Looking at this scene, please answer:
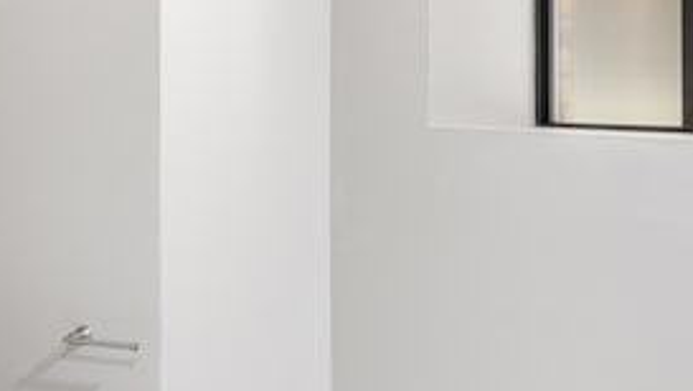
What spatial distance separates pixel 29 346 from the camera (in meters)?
3.08

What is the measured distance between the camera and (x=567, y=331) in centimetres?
267

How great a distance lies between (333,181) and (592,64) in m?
0.70

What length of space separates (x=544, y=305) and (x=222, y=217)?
808 millimetres

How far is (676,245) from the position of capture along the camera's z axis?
97.1 inches

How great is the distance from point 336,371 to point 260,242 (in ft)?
1.41

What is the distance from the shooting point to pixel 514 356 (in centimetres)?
279

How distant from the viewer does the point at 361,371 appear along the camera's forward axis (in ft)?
10.5

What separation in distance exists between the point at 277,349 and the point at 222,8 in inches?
33.9

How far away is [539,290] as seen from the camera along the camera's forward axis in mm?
2729

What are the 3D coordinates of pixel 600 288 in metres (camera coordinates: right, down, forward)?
(0.51, 0.19, 2.61)

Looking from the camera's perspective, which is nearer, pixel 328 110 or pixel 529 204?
pixel 529 204

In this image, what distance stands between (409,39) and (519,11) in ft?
0.89

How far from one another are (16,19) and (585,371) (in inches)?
63.5

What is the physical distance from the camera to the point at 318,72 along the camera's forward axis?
129 inches

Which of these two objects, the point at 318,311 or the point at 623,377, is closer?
the point at 623,377

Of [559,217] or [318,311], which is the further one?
[318,311]

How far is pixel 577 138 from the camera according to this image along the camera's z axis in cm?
264

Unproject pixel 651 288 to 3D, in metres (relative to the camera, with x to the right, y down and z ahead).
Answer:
(0.59, 0.18, 2.51)

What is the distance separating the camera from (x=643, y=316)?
2.53 metres

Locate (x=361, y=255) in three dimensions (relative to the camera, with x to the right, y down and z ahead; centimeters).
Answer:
(4, 15, 319)
